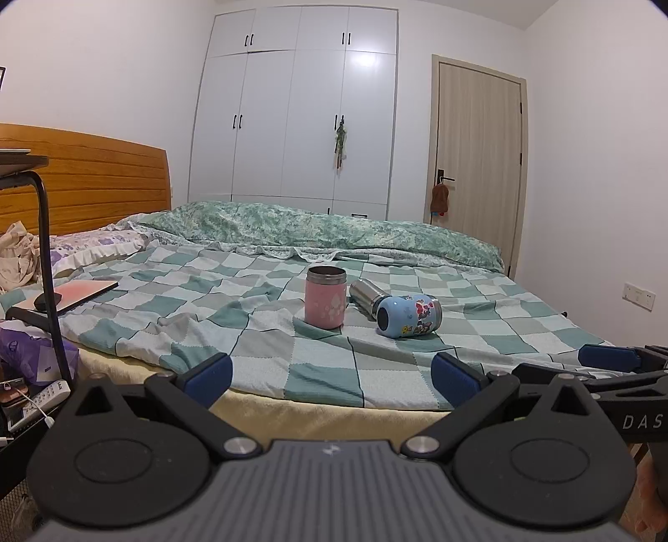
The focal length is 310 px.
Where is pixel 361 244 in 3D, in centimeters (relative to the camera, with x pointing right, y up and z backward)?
(10.9, 13.9, -127.0)

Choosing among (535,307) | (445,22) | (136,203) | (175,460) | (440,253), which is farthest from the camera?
(445,22)

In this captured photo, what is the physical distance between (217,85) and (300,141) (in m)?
0.96

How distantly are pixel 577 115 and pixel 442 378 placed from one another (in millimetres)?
2396

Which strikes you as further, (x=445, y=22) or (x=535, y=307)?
(x=445, y=22)

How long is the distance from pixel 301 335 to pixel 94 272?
0.75 meters

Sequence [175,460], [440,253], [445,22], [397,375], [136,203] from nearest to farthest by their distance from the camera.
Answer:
[175,460] → [397,375] → [440,253] → [136,203] → [445,22]

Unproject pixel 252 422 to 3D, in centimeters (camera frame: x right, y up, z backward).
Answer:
(-10.1, -17.8, -34.8)

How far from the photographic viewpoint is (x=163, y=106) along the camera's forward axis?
1807 millimetres

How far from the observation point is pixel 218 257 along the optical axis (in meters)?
1.07

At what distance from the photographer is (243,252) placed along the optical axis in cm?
116.7

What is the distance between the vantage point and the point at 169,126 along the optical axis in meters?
1.95

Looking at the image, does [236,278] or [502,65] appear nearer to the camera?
[236,278]

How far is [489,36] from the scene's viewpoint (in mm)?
1925

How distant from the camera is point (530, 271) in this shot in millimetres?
2180

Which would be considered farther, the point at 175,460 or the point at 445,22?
the point at 445,22

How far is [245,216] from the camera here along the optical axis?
4.663 ft

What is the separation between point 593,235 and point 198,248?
84.23 inches

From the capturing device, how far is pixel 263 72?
7.063 feet

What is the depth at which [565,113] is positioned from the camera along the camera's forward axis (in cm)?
158.0

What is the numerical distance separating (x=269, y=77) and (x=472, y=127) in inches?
67.62

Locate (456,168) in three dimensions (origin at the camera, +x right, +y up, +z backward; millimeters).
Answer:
(967, 880, -2252)

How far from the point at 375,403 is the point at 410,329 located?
0.23 metres
